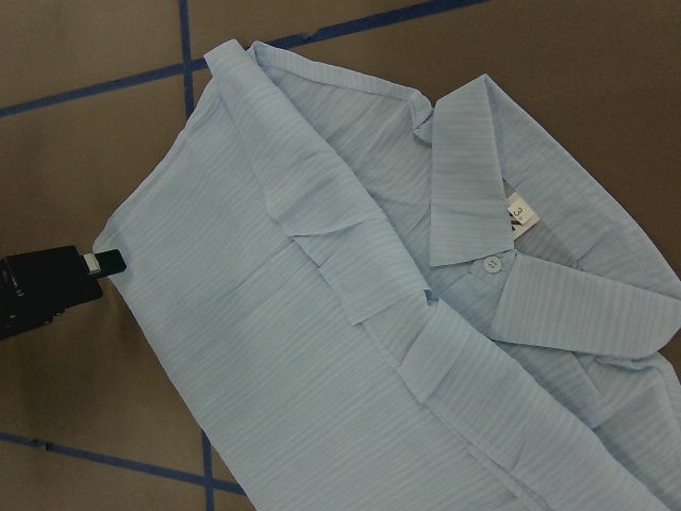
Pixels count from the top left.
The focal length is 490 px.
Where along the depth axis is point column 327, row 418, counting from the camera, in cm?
40.7cm
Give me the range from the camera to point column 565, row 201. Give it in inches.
12.9in
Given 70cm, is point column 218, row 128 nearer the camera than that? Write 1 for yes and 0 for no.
1
